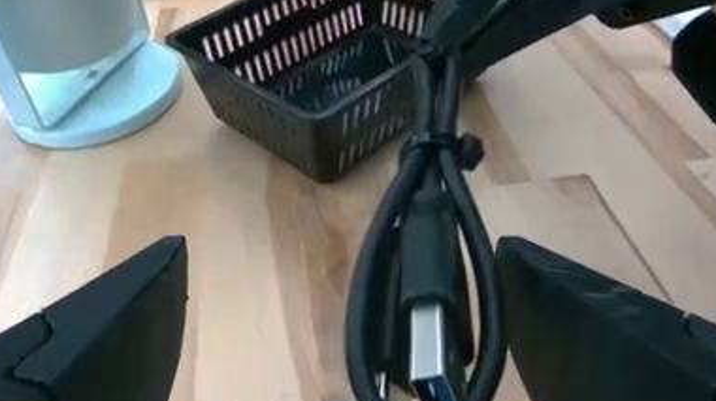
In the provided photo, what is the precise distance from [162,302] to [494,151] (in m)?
0.237

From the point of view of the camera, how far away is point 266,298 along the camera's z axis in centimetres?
24.6

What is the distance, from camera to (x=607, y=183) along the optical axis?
0.932 ft

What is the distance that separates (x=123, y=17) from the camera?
305 millimetres

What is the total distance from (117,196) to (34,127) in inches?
2.57

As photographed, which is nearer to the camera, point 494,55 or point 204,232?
point 494,55

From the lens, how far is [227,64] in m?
0.315

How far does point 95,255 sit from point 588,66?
0.906ft

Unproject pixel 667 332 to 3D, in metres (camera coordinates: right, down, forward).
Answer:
(0.035, 0.015, 0.075)

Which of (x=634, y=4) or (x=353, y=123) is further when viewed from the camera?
(x=353, y=123)

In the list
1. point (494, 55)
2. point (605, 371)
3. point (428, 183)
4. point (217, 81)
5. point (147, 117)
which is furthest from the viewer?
point (147, 117)

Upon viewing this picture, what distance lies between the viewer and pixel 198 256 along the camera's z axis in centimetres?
26.0

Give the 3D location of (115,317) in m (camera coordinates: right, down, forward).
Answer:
(-0.029, 0.014, 0.071)

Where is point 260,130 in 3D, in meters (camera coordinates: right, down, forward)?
(-0.046, -0.033, 0.285)

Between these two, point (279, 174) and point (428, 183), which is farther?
point (279, 174)

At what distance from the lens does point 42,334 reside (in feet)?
0.216

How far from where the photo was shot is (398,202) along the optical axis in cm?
11.4

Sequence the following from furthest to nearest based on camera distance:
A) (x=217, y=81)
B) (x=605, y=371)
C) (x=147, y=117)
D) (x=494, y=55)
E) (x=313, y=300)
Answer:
(x=147, y=117)
(x=217, y=81)
(x=313, y=300)
(x=494, y=55)
(x=605, y=371)

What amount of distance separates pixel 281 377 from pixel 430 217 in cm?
13.7

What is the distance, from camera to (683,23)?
0.371 m

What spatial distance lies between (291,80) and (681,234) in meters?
0.206

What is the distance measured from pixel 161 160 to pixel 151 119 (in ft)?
0.115

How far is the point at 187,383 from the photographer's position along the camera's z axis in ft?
0.732
